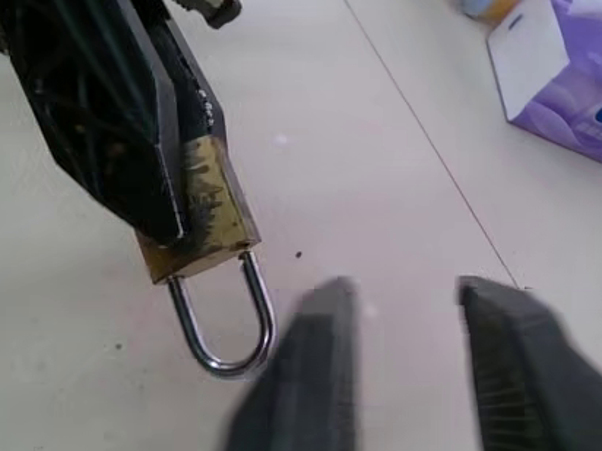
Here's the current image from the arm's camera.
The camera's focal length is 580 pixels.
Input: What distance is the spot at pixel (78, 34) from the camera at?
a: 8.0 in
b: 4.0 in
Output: b
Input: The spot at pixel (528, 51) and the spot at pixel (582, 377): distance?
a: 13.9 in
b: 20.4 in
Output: a
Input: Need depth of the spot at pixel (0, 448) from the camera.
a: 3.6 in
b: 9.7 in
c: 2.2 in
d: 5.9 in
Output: d
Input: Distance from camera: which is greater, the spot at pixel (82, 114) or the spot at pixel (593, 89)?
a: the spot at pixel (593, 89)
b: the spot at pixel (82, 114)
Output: a
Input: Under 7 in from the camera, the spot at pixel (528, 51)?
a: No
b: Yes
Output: a
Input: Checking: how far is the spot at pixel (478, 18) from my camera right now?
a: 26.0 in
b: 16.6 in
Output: b
